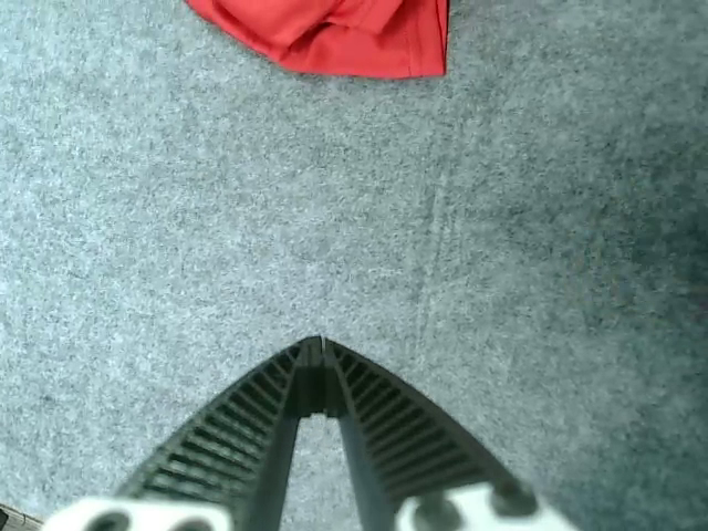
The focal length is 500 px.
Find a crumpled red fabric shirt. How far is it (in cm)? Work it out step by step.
Location: (333, 33)
Endpoints: (236, 39), (446, 39)
Span in the image = 446 - 236 = 210 px
True span ≈ 11.5 cm
Distance from the camera = focal length · true span / span in the image = 500 · 11.5 / 210 = 27.4 cm
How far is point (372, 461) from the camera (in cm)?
9.1
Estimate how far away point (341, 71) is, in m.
0.268
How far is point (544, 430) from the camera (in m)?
0.243
